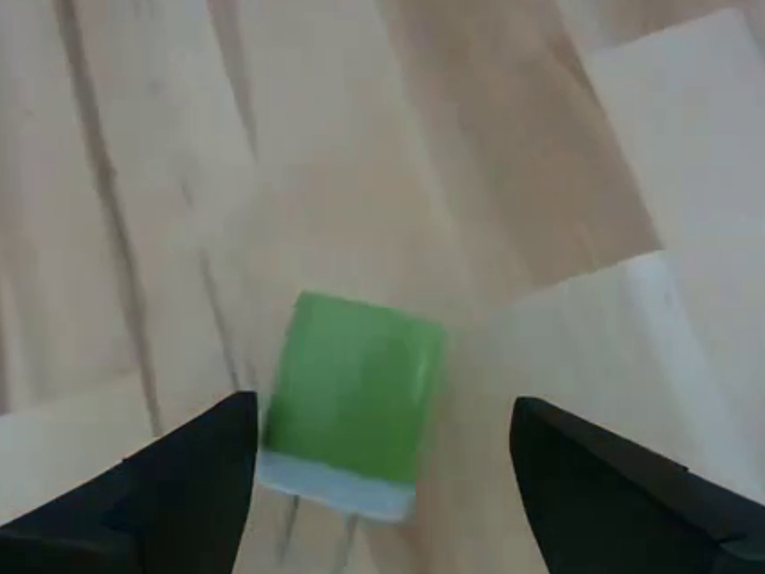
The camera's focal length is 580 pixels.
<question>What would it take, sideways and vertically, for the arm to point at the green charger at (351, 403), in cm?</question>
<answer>0.7 centimetres to the left, 0.7 centimetres up</answer>
